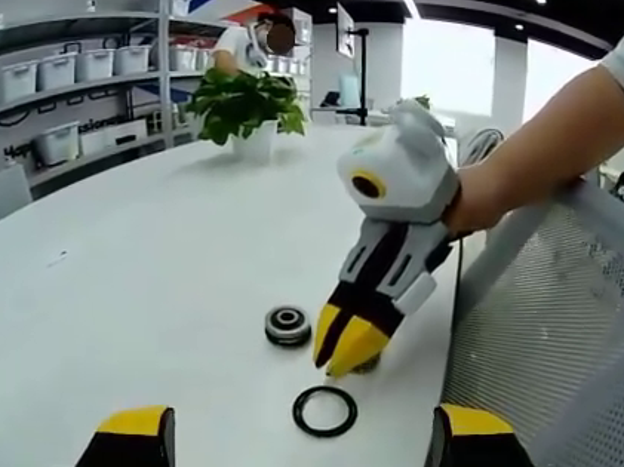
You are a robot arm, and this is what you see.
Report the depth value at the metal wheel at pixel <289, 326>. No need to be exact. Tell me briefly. 11 inches or so.
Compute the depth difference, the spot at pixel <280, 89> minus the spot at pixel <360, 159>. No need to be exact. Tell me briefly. Estimated 26 inches.
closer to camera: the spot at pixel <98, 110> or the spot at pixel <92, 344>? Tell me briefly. That's the spot at pixel <92, 344>.
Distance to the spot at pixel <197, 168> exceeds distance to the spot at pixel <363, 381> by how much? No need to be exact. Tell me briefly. 26 inches, approximately.
